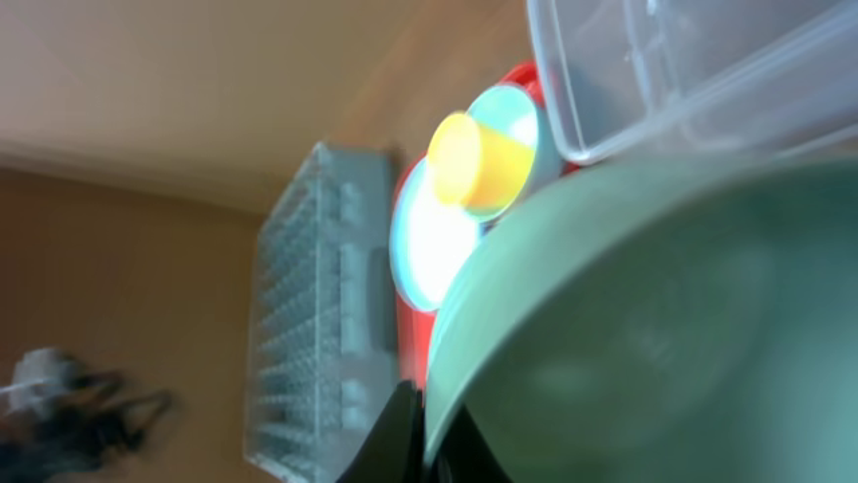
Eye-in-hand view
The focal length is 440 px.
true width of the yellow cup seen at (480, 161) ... 65 mm
